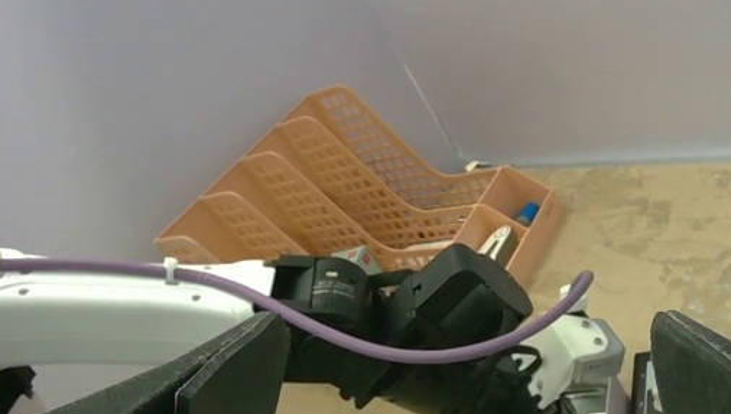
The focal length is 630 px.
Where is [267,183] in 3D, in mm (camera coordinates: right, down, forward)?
(-126, -29, 886)

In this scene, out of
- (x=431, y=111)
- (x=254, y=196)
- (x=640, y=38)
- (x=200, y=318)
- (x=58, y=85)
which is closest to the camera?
(x=200, y=318)

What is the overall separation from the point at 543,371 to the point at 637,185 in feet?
1.503

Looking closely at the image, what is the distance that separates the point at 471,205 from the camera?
0.892m

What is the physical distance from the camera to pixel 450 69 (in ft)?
3.337

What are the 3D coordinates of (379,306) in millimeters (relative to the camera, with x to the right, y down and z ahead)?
(10, 66, 414)

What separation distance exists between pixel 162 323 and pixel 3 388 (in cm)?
11.6

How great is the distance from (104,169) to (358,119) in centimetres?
33.6

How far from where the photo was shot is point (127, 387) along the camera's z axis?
10.4cm

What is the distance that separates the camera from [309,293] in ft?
1.293

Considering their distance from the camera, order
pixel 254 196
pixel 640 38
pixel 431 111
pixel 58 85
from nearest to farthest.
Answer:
1. pixel 640 38
2. pixel 58 85
3. pixel 254 196
4. pixel 431 111

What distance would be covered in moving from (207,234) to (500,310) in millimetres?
531

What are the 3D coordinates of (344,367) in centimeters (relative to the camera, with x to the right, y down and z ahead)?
(-1.2, 9.9, 38.8)

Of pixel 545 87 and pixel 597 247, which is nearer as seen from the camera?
pixel 597 247

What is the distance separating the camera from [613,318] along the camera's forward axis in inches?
25.16

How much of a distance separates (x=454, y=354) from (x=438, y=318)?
0.083 ft

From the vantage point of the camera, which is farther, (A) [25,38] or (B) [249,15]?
(B) [249,15]

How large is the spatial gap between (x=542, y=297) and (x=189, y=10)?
1.921 feet

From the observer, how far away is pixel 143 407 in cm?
9.2

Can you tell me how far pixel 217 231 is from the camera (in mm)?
845

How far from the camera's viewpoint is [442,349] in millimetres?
391

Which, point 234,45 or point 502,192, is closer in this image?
point 502,192

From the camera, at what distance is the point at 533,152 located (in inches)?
39.76
